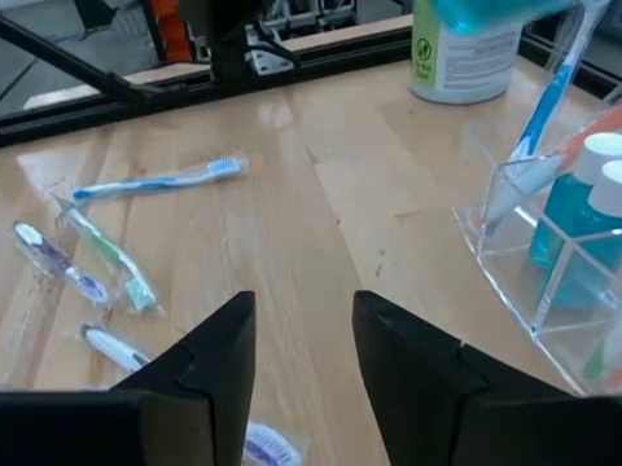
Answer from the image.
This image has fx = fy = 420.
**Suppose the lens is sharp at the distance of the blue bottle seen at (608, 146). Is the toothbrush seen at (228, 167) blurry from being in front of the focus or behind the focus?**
behind the focus

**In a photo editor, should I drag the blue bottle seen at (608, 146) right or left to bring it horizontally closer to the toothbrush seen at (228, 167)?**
left

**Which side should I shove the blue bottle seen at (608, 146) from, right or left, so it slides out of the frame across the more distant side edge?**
right

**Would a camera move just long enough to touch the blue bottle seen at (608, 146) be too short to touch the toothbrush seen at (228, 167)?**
yes

